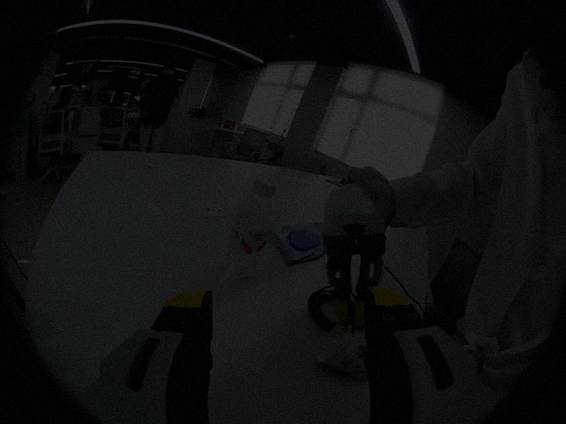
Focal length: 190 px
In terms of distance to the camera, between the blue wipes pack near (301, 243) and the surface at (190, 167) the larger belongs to the surface at (190, 167).
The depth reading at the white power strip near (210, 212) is 47 cm.
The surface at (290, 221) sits 61 cm from the camera.
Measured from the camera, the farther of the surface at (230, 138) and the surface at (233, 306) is the surface at (230, 138).
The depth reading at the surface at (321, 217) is 74 cm.
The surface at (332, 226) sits 21 cm from the camera.
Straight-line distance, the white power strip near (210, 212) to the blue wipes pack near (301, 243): 25 cm.
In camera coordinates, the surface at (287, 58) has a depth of 317 cm.
